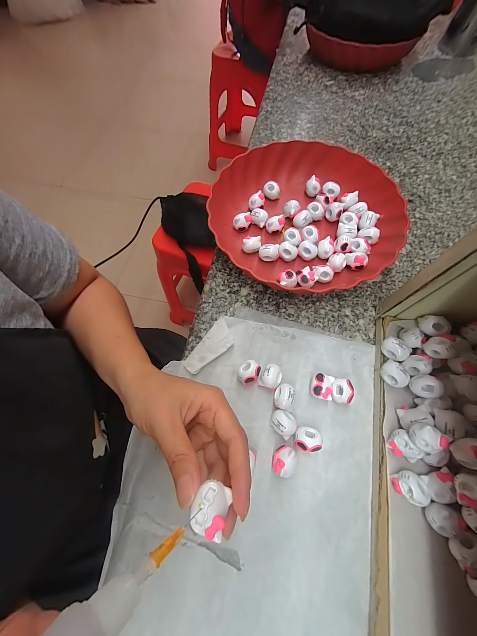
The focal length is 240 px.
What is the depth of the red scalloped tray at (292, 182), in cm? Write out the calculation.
Edge pixels: (208, 215), (408, 215)
Real size ≈ 27.1 cm
Size in the image = 408 - 208 = 200 px
Distance from the camera = focal length × real size / size in the image = 240 × 27.1 / 200 = 32.5 cm
